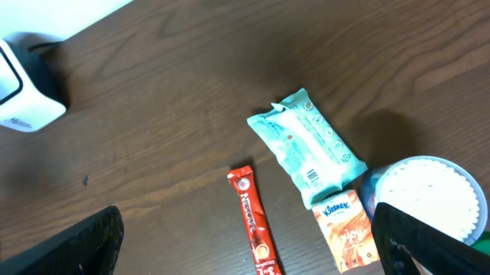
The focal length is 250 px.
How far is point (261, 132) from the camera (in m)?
0.31
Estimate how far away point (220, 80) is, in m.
0.36
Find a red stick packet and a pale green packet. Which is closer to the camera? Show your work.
Red stick packet: at (240, 176), depth ≈ 32.4 cm
Pale green packet: at (320, 163), depth ≈ 29.2 cm
Compare the depths: 29.2 < 32.4
Answer: pale green packet
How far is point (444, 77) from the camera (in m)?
0.30
